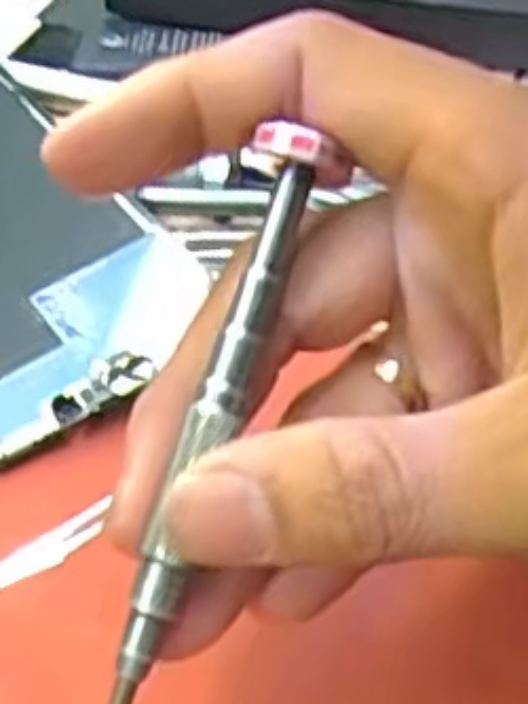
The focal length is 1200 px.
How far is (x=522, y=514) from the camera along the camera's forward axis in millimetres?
171

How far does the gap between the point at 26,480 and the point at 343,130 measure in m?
0.11

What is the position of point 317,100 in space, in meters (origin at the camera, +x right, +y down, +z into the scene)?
(0.008, -0.038, 0.192)

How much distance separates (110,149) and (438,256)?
0.06 meters

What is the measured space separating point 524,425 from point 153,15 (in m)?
0.26

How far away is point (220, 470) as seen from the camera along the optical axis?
0.18m

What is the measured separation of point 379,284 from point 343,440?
3.3cm

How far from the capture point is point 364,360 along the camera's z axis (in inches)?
8.49

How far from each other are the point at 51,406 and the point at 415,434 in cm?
10.9

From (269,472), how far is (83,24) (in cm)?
25.7

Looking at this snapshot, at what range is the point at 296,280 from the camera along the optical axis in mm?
204

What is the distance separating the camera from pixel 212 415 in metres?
0.19

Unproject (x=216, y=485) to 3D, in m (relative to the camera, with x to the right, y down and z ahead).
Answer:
(-0.007, 0.021, 0.185)

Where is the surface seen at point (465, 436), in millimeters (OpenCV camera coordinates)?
(29, 13, 177)

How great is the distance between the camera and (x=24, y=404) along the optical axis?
10.52 inches

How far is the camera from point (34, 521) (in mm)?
248

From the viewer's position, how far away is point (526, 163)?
17.8cm

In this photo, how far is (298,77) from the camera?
0.631 feet
